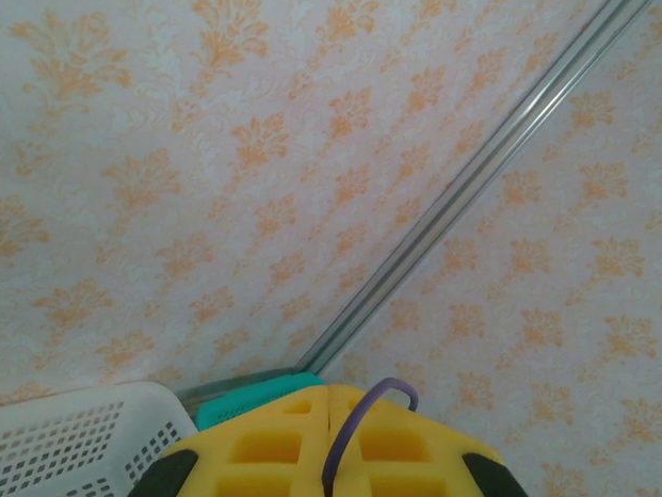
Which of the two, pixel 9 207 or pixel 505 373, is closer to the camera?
pixel 9 207

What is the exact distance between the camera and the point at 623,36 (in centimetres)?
52.3

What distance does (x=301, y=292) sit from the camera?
55.0 centimetres

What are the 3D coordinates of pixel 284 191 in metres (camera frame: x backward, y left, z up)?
(-0.396, 0.045, 0.054)

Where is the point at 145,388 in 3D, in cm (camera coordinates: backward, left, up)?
(-45.4, 20.4, -15.4)

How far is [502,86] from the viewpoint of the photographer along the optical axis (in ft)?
1.647

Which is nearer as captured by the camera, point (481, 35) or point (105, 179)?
point (105, 179)

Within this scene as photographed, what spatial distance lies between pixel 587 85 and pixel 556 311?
291 mm

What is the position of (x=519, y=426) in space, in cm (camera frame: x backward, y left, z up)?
(-53.8, -24.2, -22.8)

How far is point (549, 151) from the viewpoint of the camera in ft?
1.821

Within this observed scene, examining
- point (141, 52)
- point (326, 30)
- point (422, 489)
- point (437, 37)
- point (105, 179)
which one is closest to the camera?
point (422, 489)

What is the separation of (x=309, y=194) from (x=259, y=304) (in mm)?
163

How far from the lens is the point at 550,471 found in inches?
20.19

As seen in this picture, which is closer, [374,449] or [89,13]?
[374,449]

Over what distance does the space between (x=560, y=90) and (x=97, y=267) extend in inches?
22.17

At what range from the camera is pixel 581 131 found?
1.760 feet

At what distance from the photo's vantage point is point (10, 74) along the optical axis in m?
0.209

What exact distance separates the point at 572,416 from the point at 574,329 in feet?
0.344

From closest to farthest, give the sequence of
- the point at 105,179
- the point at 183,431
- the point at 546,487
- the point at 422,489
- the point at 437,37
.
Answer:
the point at 422,489, the point at 105,179, the point at 437,37, the point at 183,431, the point at 546,487

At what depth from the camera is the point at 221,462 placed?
6.1 cm

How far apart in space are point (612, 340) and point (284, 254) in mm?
398

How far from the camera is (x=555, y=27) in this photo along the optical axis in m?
0.485

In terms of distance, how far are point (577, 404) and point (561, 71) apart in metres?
0.413
